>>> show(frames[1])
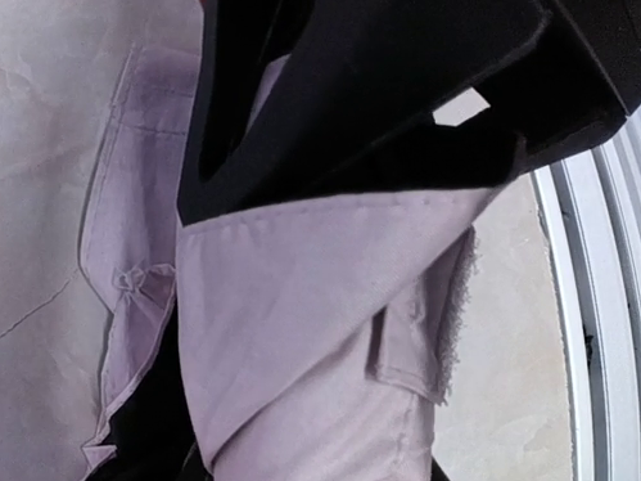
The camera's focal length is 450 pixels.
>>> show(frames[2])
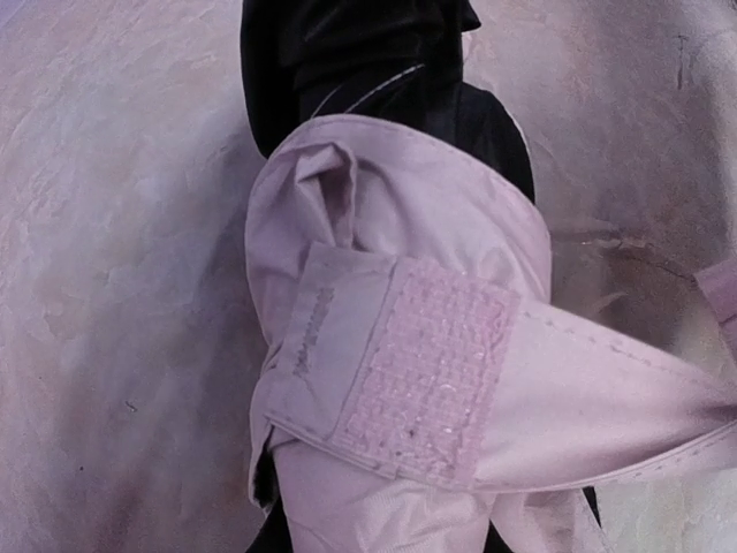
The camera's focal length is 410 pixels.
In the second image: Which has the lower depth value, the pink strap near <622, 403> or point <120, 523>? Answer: pink strap near <622, 403>
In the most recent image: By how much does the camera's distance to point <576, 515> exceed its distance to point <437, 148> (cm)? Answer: 2.3
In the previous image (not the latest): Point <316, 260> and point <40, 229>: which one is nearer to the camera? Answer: point <316, 260>
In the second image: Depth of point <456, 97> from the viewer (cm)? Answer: 8.3
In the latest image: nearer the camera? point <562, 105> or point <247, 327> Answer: point <247, 327>
